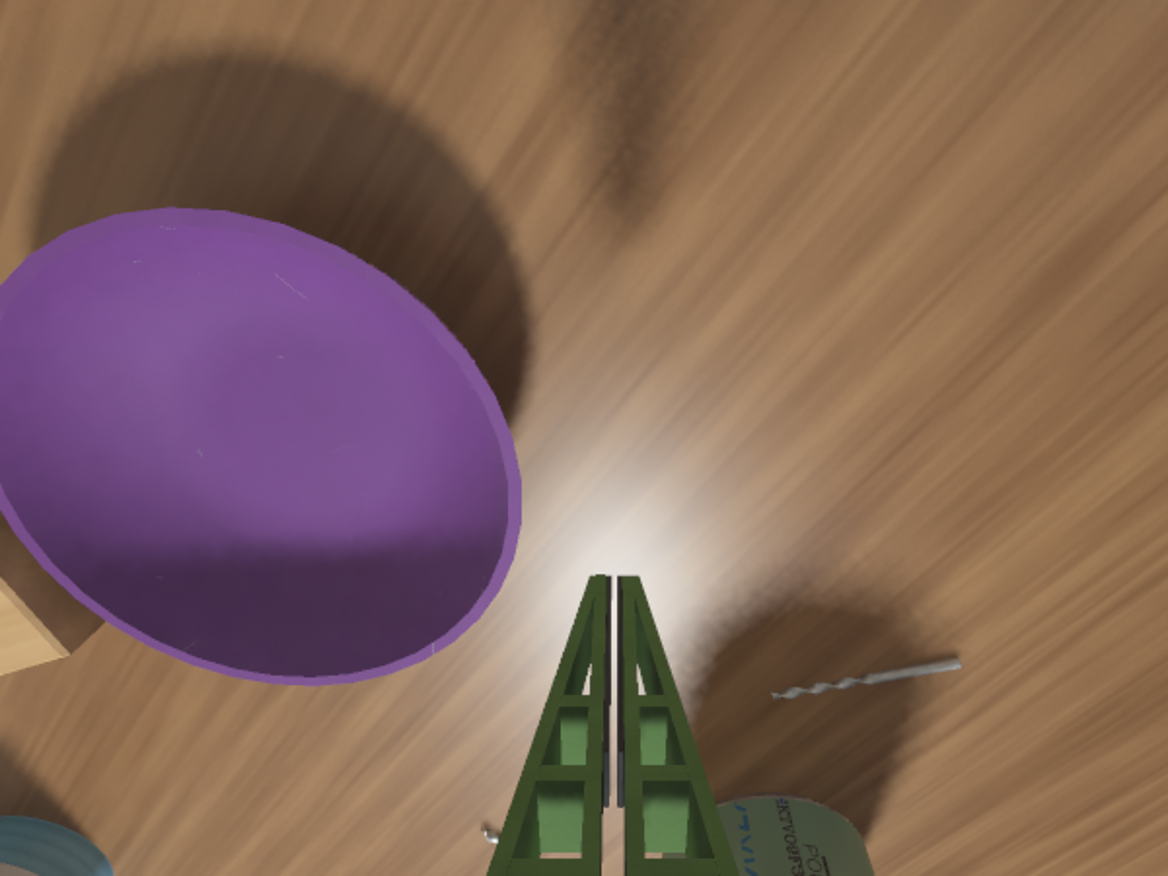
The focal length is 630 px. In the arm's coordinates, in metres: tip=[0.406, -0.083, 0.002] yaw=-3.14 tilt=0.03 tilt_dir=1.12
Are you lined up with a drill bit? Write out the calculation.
Drill bit: pixel (875, 678)
Going straight down, the gripper lands at: (618, 436)
Error right in the image ≈ 0.080 m
Error up in the image ≈ -0.080 m
Image right, in the arm's axes = (cos(yaw), sin(yaw)) = (cos(-3.14), sin(-3.14)) = (-1.000, -0.002)
Image up, in the arm's axes = (-sin(yaw), cos(yaw)) = (0.002, -1.000)
Move = error right × image right + error up × image up = 0.080 × (-1.000, -0.002) + (-0.080) × (0.002, -1.000) = (-0.080, 0.080) m
Target = tip + move = (0.406, -0.083) + (-0.080, 0.080) = (0.326, -0.003) m
Distance to move = √((-0.080)² + 0.080²) = 0.113 m
Lined up (within 0.02 m)? 0.113 ≥ 0.02, so no
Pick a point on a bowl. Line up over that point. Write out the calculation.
Bowl: pixel (252, 448)
Going straight down, the gripper lands at: (618, 436)
Error right in the image ≈ -0.094 m
Error up in the image ≈ -0.003 m
Image right, in the arm's axes = (cos(yaw), sin(yaw)) = (cos(-3.14), sin(-3.14)) = (-1.000, -0.002)
Image up, in the arm's axes = (-sin(yaw), cos(yaw)) = (0.002, -1.000)
Move = error right × image right + error up × image up = -0.094 × (-1.000, -0.002) + (-0.003) × (0.002, -1.000) = (0.094, 0.003) m
Target = tip + move = (0.406, -0.083) + (0.094, 0.003) = (0.500, -0.080) m
Distance to move = √(0.094² + 0.003²) = 0.094 m
Lined up already (within 0.02 m)? 0.094 ≥ 0.02, so no
